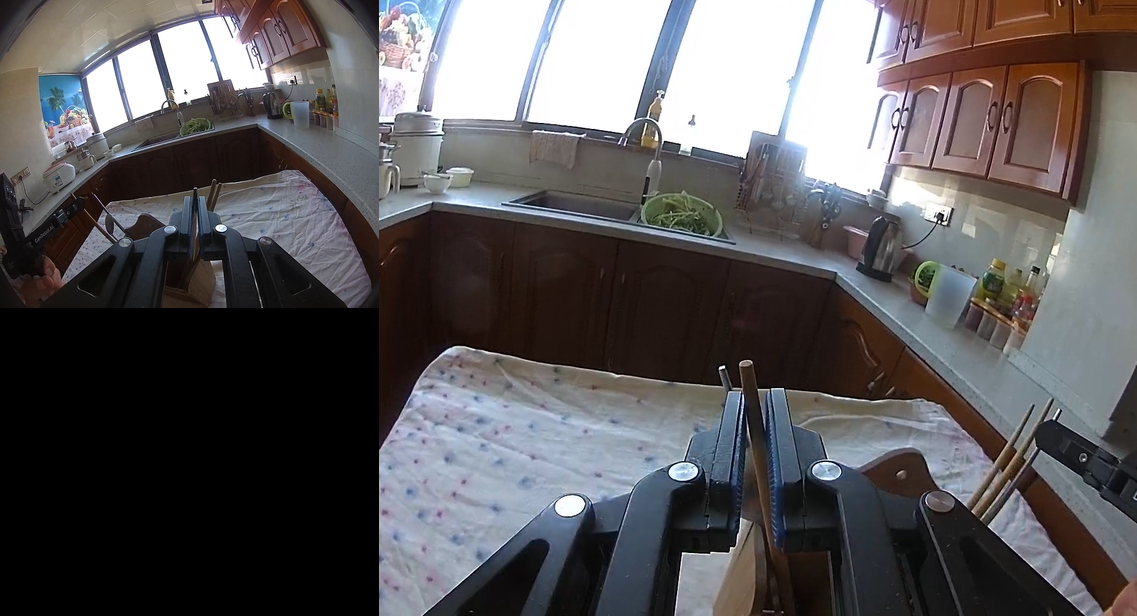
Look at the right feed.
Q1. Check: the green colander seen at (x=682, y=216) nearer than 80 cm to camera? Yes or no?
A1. no

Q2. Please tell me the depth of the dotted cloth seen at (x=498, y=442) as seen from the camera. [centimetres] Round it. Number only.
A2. 29

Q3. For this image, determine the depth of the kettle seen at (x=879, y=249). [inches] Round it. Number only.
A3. 51

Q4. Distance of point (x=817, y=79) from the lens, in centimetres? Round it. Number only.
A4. 165

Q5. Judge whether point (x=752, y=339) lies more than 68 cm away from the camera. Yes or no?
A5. yes

